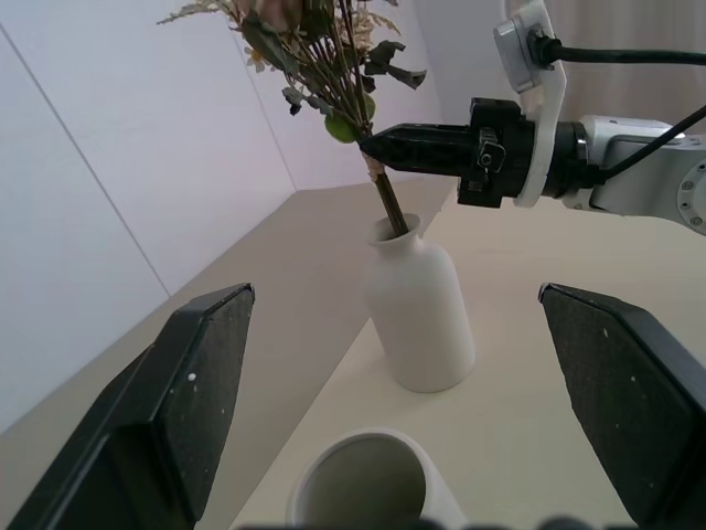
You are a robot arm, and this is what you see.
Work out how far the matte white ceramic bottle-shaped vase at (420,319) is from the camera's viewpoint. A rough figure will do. approximately 0.34 m
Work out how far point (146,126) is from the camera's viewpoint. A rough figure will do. approximately 0.69 m
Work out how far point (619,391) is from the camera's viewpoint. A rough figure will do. approximately 0.07 m
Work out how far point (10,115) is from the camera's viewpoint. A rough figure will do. approximately 0.54 m
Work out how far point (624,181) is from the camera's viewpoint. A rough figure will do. approximately 0.26 m
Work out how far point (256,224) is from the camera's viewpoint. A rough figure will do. approximately 0.88 m
